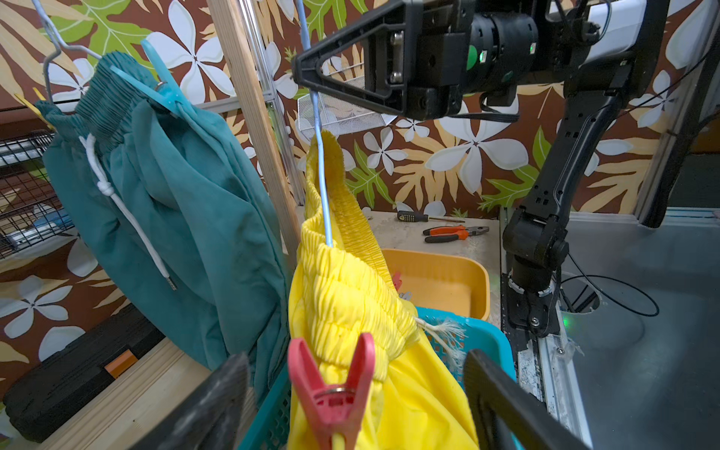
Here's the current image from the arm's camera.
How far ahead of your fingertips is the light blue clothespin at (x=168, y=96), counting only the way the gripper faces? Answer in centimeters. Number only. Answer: 14.5
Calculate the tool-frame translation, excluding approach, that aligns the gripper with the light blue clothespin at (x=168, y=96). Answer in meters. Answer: left 0.141 / up 0.082
